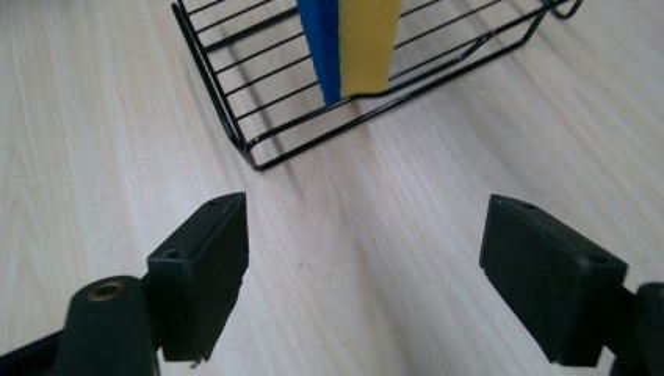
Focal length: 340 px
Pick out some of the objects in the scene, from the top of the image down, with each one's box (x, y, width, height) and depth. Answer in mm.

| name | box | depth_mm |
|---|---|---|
| black wire rack | [172, 0, 411, 171] | 244 |
| blue and yellow box | [298, 0, 103, 103] | 142 |

